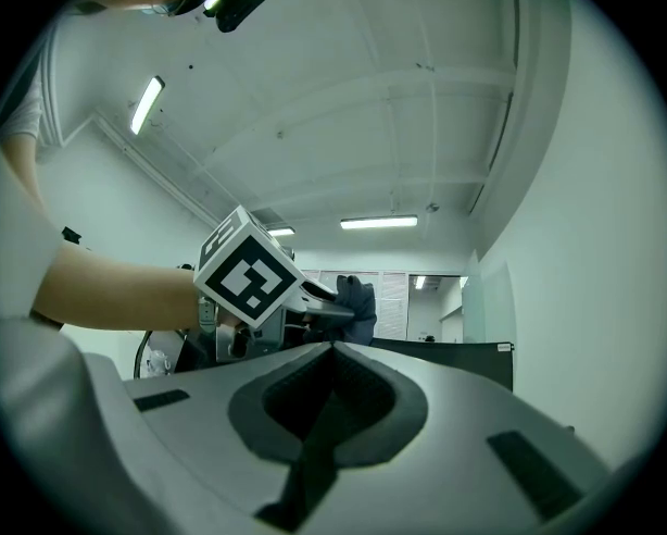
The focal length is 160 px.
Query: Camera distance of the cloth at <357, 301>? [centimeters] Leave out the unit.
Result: 23.5
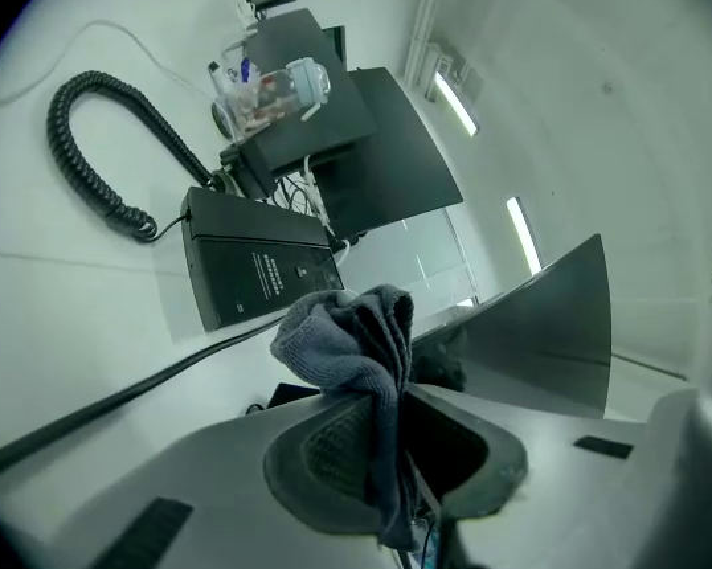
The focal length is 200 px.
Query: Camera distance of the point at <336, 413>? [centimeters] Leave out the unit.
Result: 7.6
